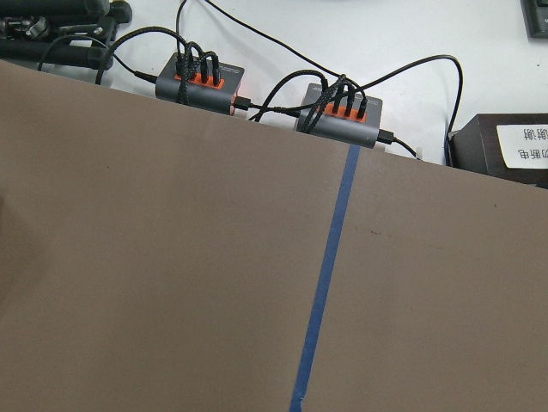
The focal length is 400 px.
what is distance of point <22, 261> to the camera 13.4 in
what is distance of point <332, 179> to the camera 14.3 in
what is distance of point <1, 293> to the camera 13.1 in
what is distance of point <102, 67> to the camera 16.3 in
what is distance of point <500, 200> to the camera 14.3 in
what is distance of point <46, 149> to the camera 14.5 in
